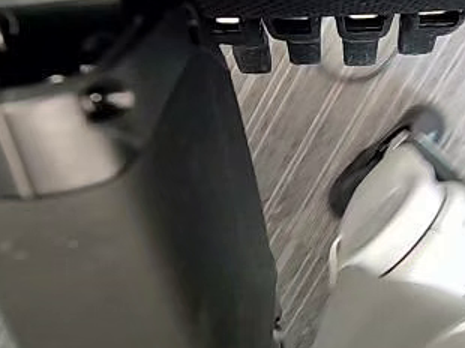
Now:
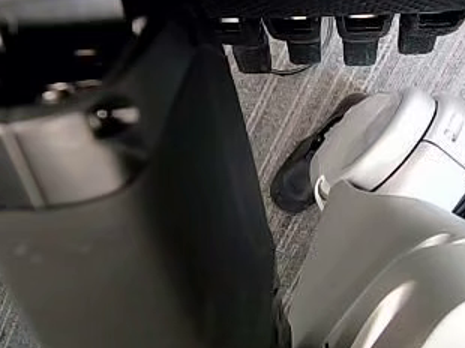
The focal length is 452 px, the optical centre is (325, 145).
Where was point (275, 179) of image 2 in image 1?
[333, 187]
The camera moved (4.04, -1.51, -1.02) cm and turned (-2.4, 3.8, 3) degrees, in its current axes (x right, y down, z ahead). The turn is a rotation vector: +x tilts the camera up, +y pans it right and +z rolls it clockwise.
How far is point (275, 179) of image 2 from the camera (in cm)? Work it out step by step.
Match in image 1: (333, 187)
Lens distortion: small
With the camera's turn undone = (333, 187) rotated by (2.4, -3.8, -3) degrees = (305, 168)
Disparity in x = 305 - 275 = 30 px
Pixels from centre = 305 - 325 = -20 px
Depth = (focal length * move right - pixels from centre * move ahead) / disparity = (452 * 4.04 - (-20) * (-1.02)) / 30 = (1826.08 - 20.4) / 30 = 1805.68 / 30 = 60.2 cm
